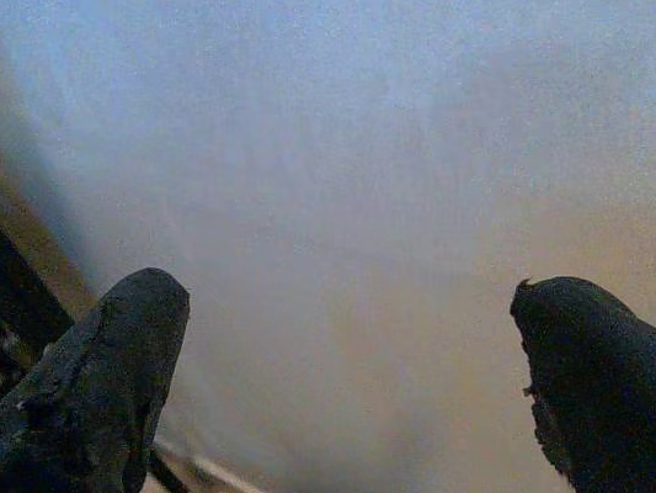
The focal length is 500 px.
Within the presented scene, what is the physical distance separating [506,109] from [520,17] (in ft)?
0.080

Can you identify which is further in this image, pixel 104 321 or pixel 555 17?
pixel 555 17

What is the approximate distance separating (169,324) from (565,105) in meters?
0.113

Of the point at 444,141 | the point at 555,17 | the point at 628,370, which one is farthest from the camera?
the point at 444,141

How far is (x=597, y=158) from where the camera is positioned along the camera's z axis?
0.448ft

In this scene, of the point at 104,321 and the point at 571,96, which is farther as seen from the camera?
the point at 571,96

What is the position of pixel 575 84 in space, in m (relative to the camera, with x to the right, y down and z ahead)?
(0.062, -0.041, 0.127)

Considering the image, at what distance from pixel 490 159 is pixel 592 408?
0.092m

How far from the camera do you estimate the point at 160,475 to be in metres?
0.595

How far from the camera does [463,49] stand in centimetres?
13.5

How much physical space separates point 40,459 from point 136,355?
0.019 m

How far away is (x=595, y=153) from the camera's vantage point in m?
0.136

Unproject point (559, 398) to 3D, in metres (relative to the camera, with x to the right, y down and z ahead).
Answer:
(0.040, 0.026, 0.086)

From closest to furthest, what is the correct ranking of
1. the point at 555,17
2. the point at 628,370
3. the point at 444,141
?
the point at 628,370, the point at 555,17, the point at 444,141

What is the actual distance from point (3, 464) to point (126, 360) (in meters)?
0.019

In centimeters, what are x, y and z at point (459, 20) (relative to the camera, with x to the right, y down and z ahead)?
(3.4, -5.8, 13.0)

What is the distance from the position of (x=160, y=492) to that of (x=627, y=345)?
839 mm

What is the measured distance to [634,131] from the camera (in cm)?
12.7

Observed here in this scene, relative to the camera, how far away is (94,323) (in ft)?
0.234

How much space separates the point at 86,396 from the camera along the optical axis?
0.061 m

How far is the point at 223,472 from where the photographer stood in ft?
2.357

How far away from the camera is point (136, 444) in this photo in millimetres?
67
